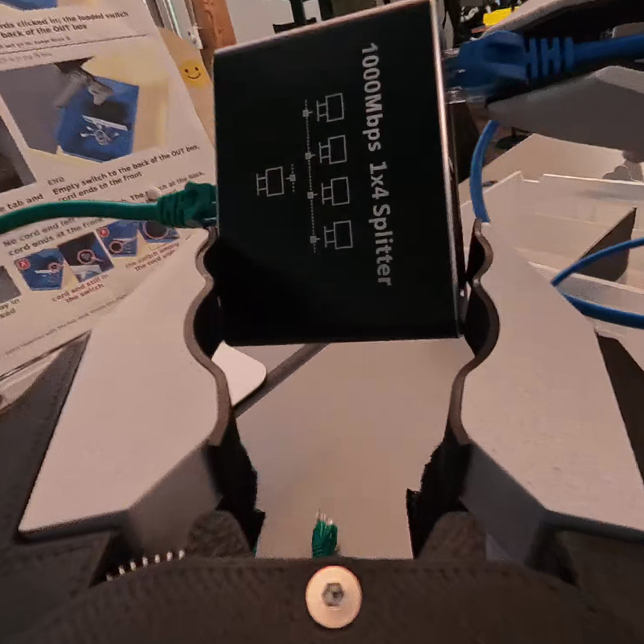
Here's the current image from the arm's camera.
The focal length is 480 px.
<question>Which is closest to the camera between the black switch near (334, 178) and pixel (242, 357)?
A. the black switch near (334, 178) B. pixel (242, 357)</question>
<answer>A.</answer>
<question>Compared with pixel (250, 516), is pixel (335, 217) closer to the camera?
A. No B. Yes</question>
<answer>B.</answer>
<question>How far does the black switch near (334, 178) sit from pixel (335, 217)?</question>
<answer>1.0cm</answer>
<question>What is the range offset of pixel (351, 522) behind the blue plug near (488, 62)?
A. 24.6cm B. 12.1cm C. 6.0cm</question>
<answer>A.</answer>
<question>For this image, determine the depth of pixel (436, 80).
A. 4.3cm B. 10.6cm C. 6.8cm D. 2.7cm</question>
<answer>B.</answer>
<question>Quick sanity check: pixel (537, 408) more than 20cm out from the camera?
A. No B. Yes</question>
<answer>A.</answer>
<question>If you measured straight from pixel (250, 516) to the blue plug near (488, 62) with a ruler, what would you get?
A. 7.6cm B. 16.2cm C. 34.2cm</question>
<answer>C.</answer>
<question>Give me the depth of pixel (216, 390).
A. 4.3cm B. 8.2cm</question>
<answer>B.</answer>
